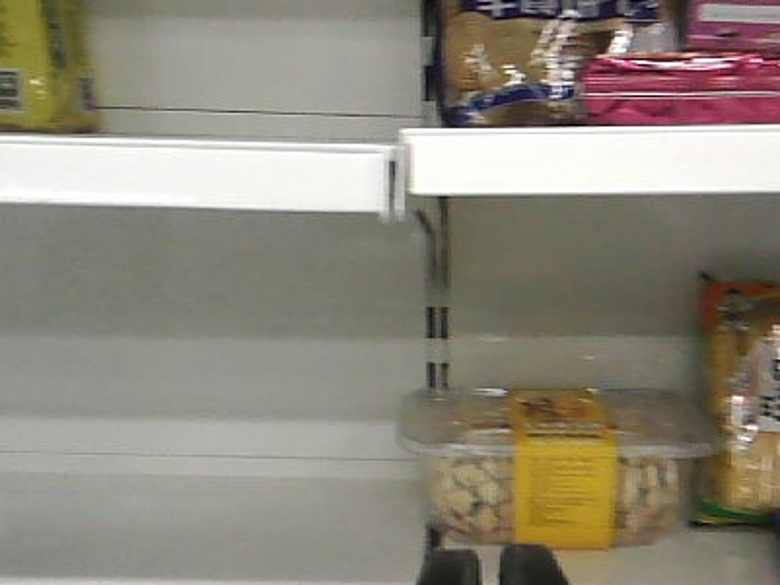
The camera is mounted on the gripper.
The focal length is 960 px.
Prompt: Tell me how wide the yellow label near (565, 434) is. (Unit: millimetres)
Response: around 74 millimetres

